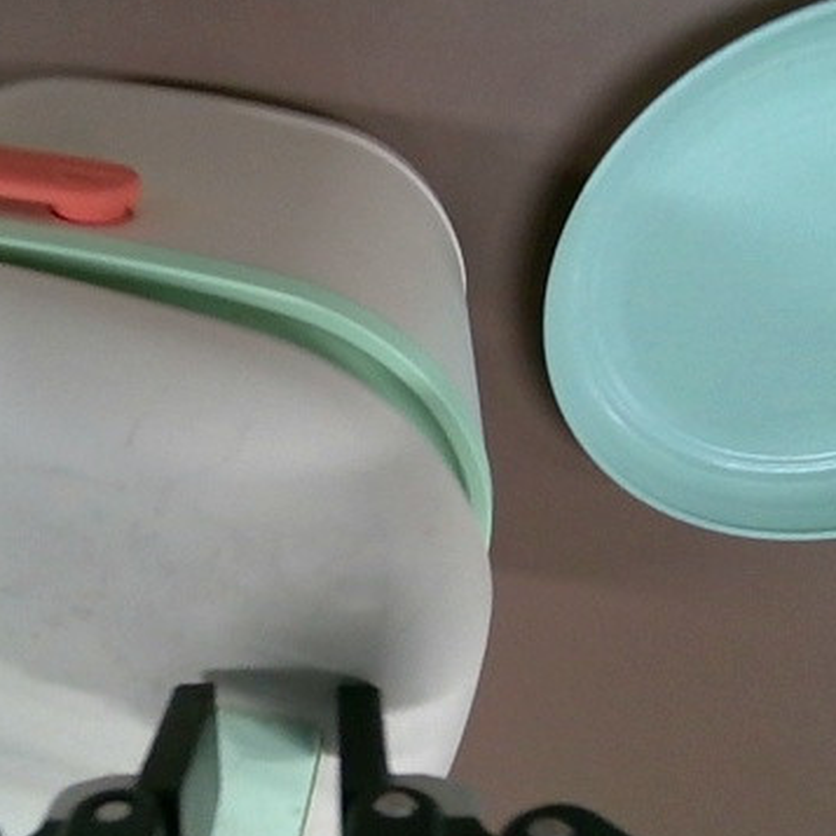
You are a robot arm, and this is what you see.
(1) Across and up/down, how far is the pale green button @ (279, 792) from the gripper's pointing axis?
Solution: 0.003m to the left and 0.032m down
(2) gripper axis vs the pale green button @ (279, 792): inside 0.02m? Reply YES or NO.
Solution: NO
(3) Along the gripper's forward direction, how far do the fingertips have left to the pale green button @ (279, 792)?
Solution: 0.027m
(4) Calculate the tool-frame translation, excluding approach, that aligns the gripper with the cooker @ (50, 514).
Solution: 0.042m to the left and 0.032m up
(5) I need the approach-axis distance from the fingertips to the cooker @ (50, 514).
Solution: 0.011m
